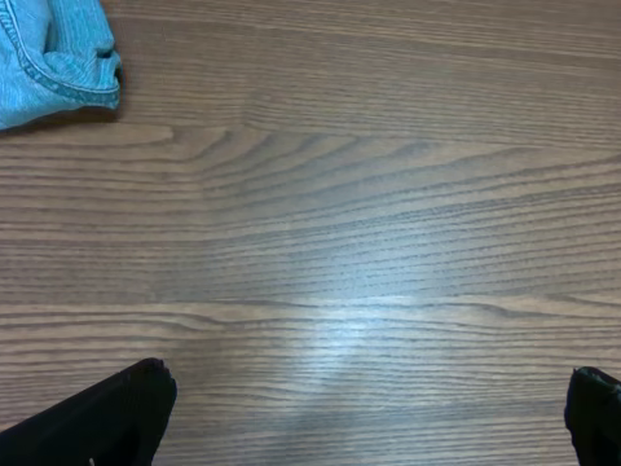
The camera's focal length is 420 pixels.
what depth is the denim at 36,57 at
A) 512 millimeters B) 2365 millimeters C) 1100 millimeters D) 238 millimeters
D
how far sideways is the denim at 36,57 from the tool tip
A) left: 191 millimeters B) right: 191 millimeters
A
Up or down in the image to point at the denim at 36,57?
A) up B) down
A
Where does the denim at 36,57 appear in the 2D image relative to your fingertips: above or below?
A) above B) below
A
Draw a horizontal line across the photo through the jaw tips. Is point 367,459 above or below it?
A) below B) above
A
